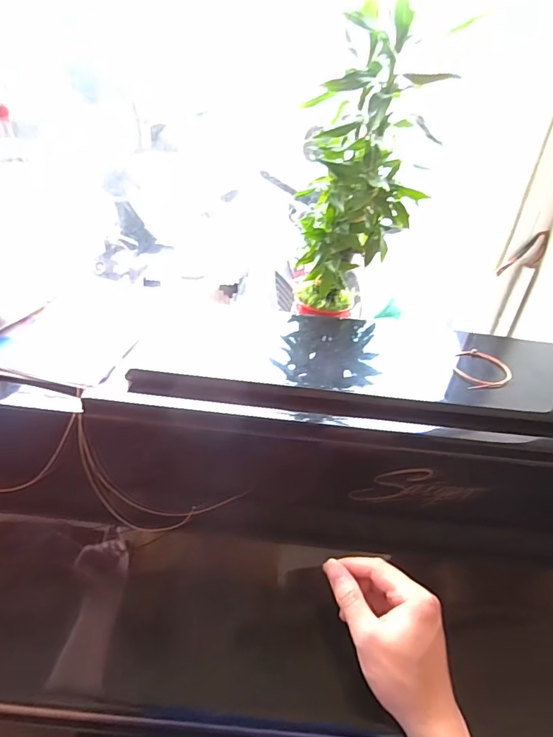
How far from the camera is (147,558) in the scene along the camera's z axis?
1300 millimetres

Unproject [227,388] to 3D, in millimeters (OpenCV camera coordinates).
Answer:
(-52, 21, 502)

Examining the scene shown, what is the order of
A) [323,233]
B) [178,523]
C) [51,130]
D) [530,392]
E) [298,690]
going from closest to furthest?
[178,523] → [323,233] → [530,392] → [298,690] → [51,130]

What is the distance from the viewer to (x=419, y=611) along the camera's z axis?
367mm

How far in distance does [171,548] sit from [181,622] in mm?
201

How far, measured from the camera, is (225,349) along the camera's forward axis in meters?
0.88

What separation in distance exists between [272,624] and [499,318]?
996 millimetres

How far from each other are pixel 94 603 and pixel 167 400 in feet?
1.43

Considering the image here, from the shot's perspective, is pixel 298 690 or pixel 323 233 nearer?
pixel 323 233

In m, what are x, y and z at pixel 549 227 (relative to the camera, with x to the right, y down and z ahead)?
(0.428, -0.222, 0.759)

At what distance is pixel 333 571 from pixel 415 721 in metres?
0.11

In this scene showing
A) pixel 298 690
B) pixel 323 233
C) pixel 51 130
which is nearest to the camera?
pixel 323 233

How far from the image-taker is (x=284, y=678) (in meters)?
1.26

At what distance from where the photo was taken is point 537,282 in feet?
2.56

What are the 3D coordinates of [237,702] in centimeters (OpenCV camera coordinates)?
(-10.3, 88.1, 126.3)

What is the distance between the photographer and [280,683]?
1263 mm

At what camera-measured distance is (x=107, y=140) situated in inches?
87.74

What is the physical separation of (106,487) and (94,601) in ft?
1.28

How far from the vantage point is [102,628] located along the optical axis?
68.9 cm

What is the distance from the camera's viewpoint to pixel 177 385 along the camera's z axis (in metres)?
0.49

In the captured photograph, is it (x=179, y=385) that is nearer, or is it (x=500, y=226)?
(x=179, y=385)

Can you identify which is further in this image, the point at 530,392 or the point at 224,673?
the point at 224,673

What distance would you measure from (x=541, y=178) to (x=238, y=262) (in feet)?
3.15
